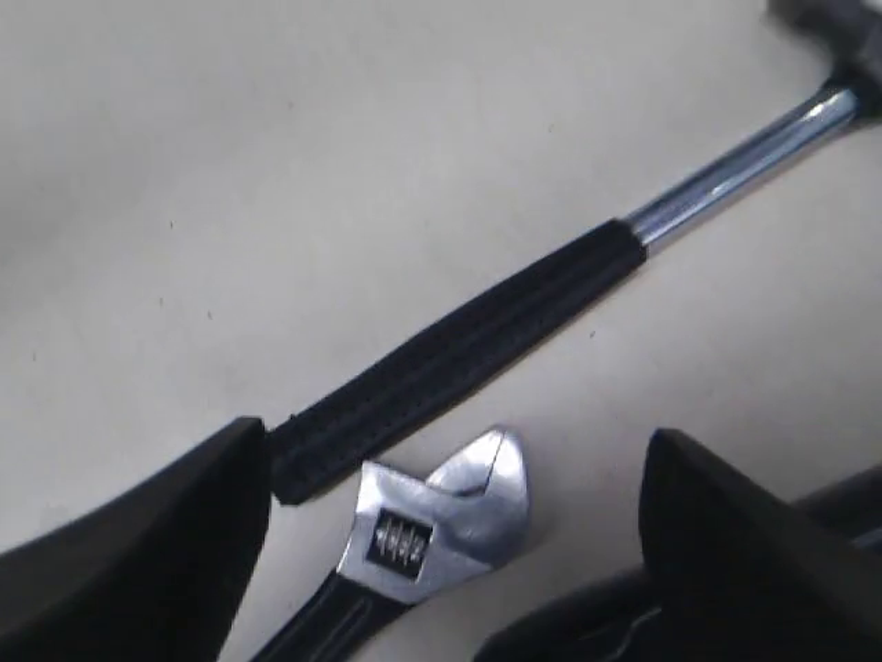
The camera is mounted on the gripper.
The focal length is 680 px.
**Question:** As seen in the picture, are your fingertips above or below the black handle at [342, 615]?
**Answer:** Above

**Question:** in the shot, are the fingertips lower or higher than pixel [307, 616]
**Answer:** Higher

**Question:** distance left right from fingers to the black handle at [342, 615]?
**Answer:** Left 1.2 inches

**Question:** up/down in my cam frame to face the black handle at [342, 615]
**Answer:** Down

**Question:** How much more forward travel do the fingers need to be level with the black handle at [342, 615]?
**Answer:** 2.2 inches

